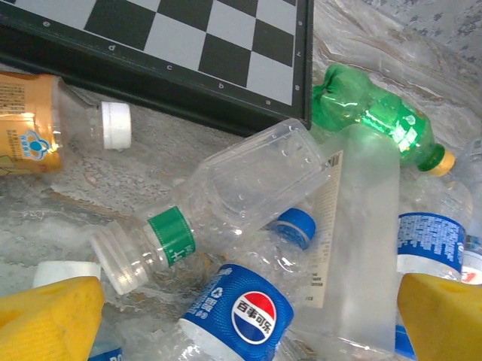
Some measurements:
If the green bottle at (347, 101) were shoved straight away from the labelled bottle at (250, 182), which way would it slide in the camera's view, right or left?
Right
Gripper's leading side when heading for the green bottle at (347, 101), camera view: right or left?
Right
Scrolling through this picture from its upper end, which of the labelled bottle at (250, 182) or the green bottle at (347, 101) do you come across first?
The green bottle
